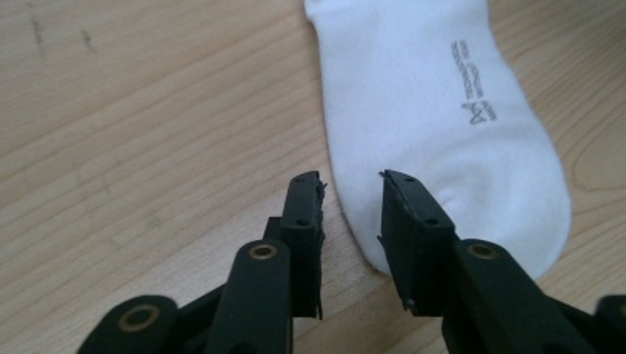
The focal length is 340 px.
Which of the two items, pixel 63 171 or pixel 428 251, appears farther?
pixel 63 171

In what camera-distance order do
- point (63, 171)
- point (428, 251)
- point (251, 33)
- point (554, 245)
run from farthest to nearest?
point (251, 33) → point (63, 171) → point (554, 245) → point (428, 251)

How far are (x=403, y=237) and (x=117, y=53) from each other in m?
0.156

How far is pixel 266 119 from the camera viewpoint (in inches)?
5.56

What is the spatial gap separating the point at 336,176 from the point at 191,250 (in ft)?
0.195

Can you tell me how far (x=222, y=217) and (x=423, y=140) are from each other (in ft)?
0.258

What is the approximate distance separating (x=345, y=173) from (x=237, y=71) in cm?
7.4

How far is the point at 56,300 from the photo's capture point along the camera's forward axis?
0.387 ft

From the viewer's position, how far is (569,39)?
0.149 m

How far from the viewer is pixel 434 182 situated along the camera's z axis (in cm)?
10.9

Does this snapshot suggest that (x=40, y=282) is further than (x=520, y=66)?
No

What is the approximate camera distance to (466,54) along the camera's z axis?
146 millimetres

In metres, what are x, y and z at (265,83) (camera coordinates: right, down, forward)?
(-0.021, -0.041, 0.148)

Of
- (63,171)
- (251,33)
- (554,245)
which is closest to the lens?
(554,245)

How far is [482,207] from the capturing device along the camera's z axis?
0.102 m

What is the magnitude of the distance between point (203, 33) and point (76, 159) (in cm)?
8.0

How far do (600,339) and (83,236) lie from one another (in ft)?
0.501

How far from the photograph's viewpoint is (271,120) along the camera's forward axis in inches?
5.54

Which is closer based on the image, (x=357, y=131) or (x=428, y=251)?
(x=428, y=251)

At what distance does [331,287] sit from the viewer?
0.378 feet

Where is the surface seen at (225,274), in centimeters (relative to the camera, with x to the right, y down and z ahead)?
(-3.1, 3.5, 11.9)

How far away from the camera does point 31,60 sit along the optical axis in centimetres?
15.8

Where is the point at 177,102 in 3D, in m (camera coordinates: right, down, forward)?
(-0.059, -0.032, 0.146)
